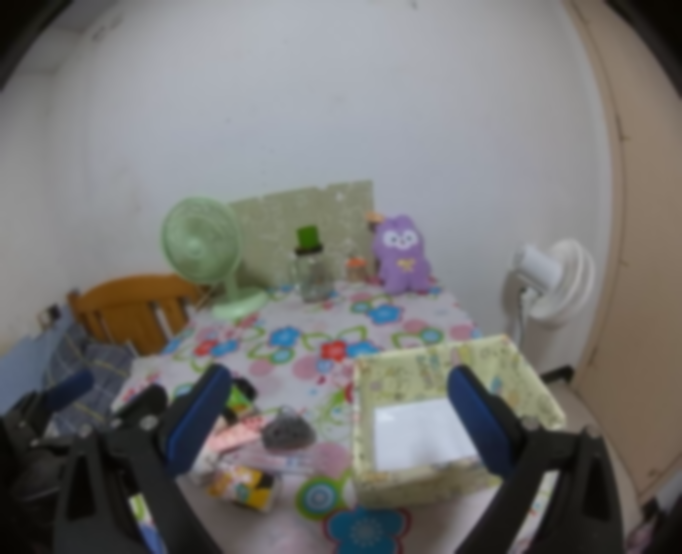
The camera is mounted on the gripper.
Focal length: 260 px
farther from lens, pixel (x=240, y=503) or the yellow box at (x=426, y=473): pixel (x=240, y=503)
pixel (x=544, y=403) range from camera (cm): 17.8
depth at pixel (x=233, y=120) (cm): 59.7
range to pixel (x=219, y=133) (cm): 61.0
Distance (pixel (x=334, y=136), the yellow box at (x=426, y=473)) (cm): 73.4
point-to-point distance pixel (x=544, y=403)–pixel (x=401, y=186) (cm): 64.1
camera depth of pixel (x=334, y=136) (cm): 62.5
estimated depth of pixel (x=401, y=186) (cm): 67.8
